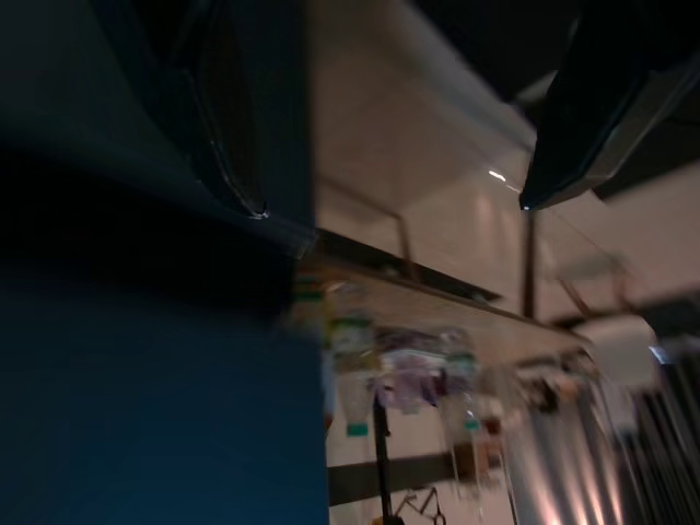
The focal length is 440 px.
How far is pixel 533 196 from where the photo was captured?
0.10 metres

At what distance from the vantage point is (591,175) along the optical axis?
0.272 ft

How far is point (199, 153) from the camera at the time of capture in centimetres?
7.9

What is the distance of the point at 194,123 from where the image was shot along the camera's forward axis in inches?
2.88

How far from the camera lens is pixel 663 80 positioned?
66 millimetres

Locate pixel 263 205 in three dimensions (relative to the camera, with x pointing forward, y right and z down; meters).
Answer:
(0.108, -0.022, -0.016)

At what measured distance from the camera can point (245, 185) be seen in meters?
0.09

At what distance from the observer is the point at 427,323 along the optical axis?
3.010ft

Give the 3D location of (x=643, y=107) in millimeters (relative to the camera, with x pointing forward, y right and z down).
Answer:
(70, 48, -26)

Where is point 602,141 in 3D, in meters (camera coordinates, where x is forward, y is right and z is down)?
(0.076, 0.045, -0.023)

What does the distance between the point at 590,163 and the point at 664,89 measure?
17 millimetres

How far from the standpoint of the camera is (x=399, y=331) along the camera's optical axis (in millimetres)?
922

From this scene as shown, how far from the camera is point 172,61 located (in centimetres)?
6.5
